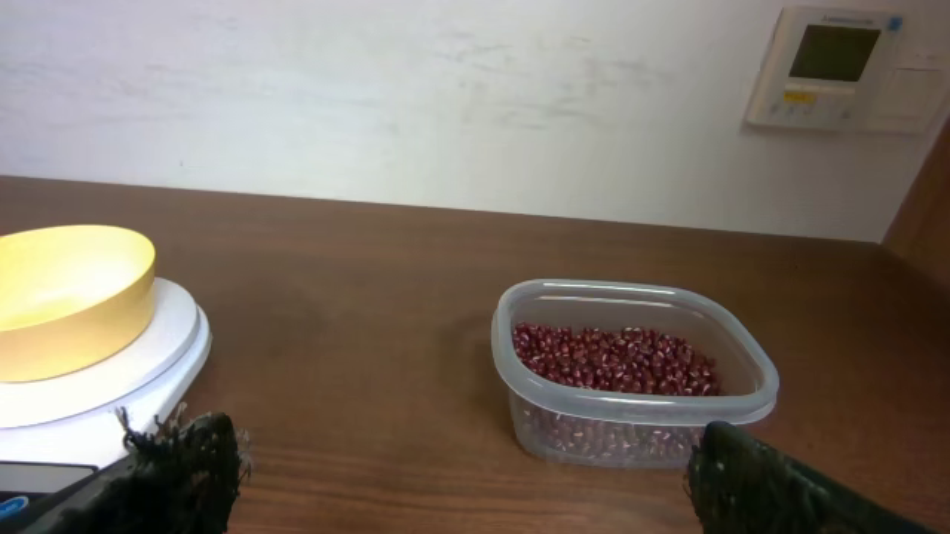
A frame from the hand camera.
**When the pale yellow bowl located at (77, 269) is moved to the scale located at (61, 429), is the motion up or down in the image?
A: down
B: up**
A

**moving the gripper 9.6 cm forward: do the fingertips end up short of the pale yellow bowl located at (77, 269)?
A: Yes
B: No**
A

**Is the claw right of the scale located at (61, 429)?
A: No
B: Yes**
B

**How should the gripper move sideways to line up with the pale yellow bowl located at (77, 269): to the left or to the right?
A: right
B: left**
B

